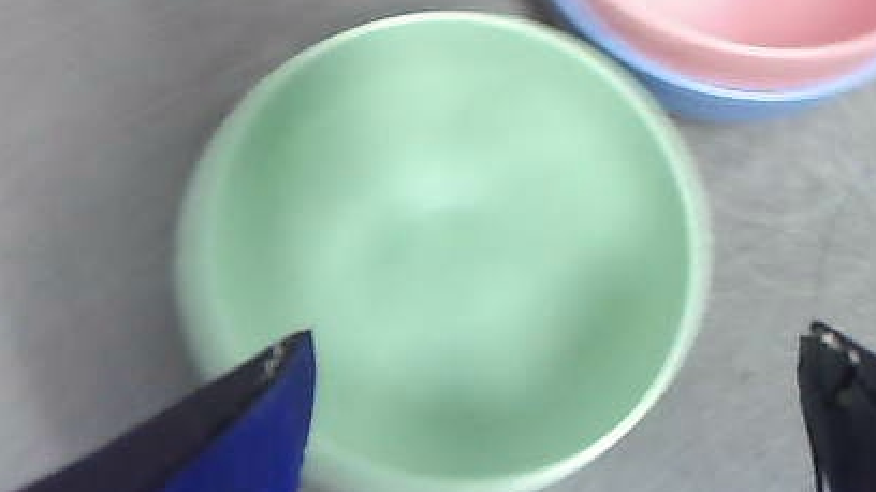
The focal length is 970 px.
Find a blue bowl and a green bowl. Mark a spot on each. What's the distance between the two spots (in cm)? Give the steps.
Blue bowl: at (703, 102), depth ≈ 33.5 cm
Green bowl: at (449, 194), depth ≈ 36.3 cm
Gap in the image plane ≈ 9.6 cm
Depth gap = 36.3 - 33.5 = 2.8 cm
Straight-line distance = sqrt(gap in the image plane^2 + depth gap^2) = sqrt(9.6^2 + 2.8^2) = 10.0 cm
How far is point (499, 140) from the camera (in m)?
0.356
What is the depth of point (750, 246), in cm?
37.6
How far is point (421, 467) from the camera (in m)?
0.273
